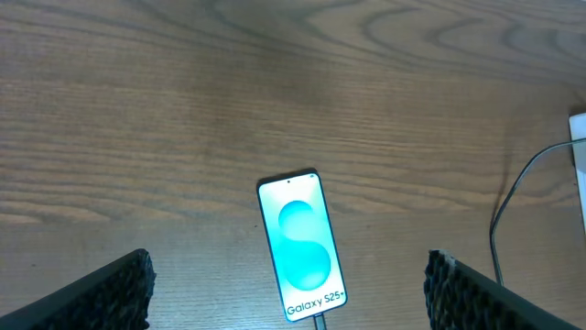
Query: distance gripper fingertips→the phone seen at (291, 198)?
Result: 24.4 cm
